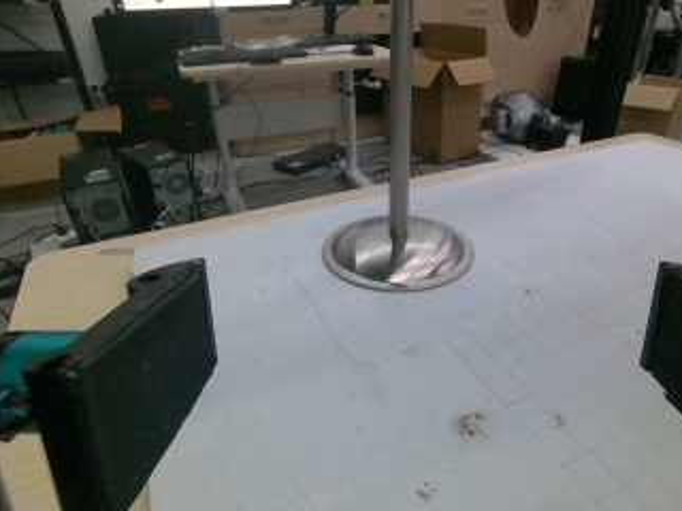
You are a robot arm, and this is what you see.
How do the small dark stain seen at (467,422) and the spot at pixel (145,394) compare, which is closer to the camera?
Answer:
the spot at pixel (145,394)
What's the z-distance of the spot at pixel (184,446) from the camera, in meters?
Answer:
0.283m
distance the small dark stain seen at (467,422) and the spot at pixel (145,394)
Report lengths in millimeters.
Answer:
249mm
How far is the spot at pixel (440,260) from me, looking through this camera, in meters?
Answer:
0.434m
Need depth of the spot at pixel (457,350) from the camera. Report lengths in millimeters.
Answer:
335mm
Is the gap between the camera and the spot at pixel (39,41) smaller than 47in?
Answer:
no
